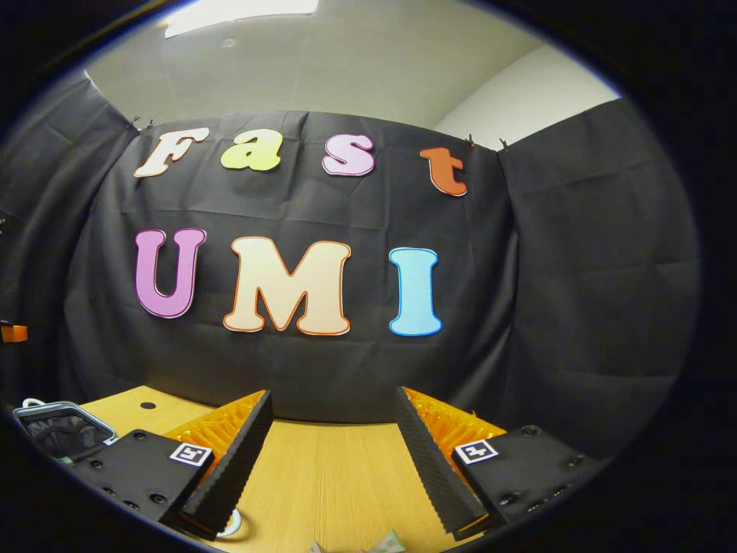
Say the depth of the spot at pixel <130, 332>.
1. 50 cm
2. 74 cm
1

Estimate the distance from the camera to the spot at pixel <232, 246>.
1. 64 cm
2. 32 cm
1

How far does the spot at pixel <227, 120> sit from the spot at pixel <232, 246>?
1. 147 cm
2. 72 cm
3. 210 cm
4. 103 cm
2

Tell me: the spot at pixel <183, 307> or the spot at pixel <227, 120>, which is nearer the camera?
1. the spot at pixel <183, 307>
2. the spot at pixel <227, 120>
1

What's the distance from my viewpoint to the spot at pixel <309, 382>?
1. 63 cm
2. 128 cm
1

